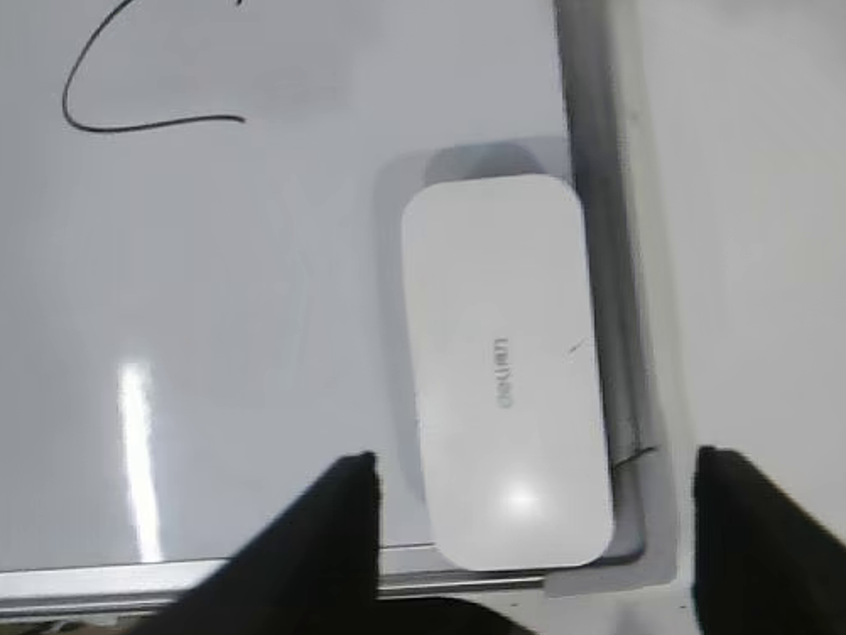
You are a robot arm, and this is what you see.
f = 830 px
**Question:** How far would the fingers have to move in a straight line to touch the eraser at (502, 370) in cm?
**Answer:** 15.2 centimeters

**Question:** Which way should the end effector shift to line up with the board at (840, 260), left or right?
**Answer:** right

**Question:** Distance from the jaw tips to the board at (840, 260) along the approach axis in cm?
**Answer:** 18.2 centimeters

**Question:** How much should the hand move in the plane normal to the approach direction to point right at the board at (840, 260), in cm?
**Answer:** right: 11.5 centimeters and down: 2.8 centimeters

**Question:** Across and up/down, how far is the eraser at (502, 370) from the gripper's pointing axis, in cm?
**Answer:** left: 0.7 centimeters and down: 5.1 centimeters

